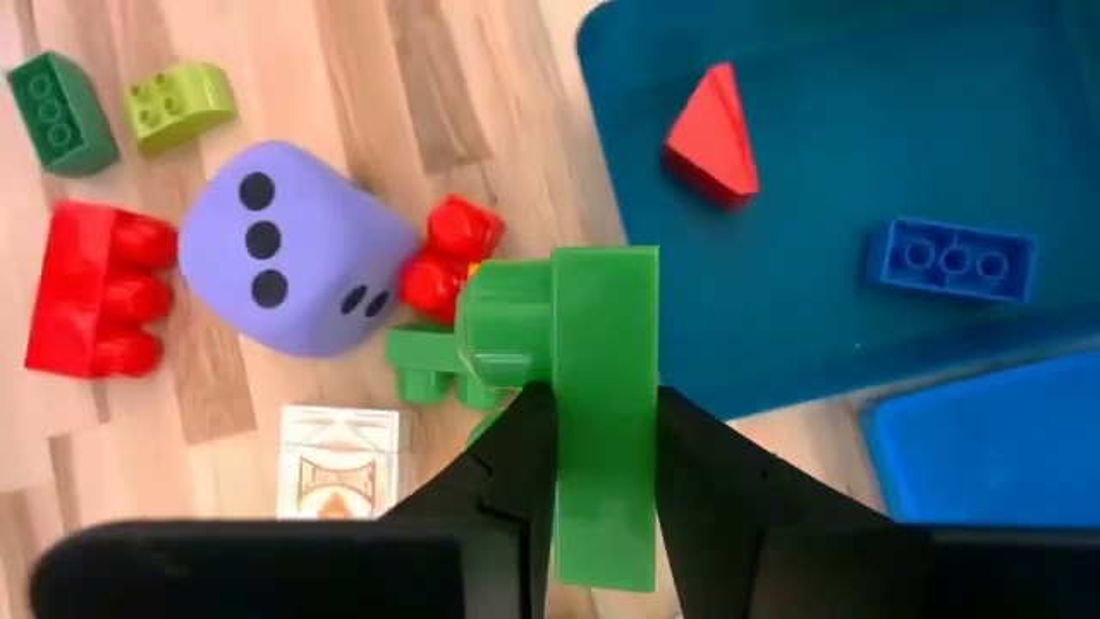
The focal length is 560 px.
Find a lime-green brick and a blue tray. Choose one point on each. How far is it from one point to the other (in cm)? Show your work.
Lime-green brick: at (177, 104), depth ≈ 31.3 cm
Blue tray: at (922, 100), depth ≈ 28.7 cm
Gap across the image ≈ 40.3 cm
Depth gap = 31.3 − 28.7 = 2.6 cm
Straight-line distance = √(gap across the image² + depth gap²) = √(40.3² + 2.6²) = 40.4 cm
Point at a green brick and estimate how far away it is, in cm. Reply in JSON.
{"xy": [47, 79], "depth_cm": 32.0}
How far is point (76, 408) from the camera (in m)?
0.333
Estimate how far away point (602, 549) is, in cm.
10.1
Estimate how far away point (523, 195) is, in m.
0.309
